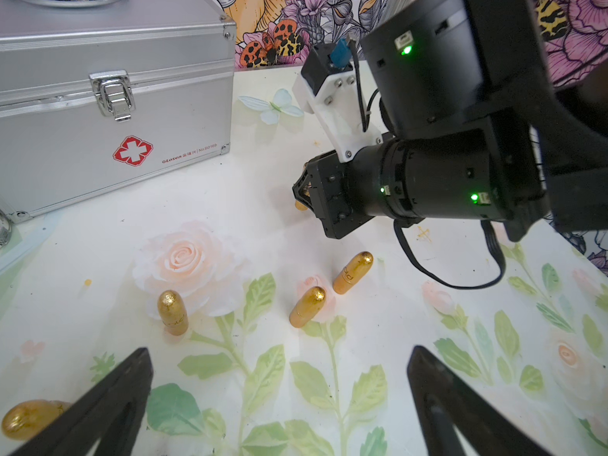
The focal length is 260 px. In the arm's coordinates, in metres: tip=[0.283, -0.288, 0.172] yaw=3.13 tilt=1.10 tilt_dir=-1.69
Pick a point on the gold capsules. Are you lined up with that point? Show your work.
Gold capsules: pixel (308, 307)
Where the gripper would land if lowered vertically: (245, 393)
Error right in the picture ≈ 0.046 m
Error up in the picture ≈ 0.059 m
Picture right, in the arm's axes = (cos(yaw), sin(yaw)) = (cos(3.13), sin(3.13)) = (-1.000, 0.012)
Picture up, in the arm's axes = (-sin(yaw), cos(yaw)) = (-0.012, -1.000)
Move = error right × picture right + error up × picture up = 0.046 × (-1.000, 0.012) + 0.059 × (-0.012, -1.000) = (-0.047, -0.058) m
New position = tip + move = (0.283, -0.288) + (-0.047, -0.058) = (0.236, -0.346) m
Length of the move = √((-0.047)² + (-0.058)²) = 0.075 m
Lined up (within 0.02 m)? 0.075 ≥ 0.02, so no
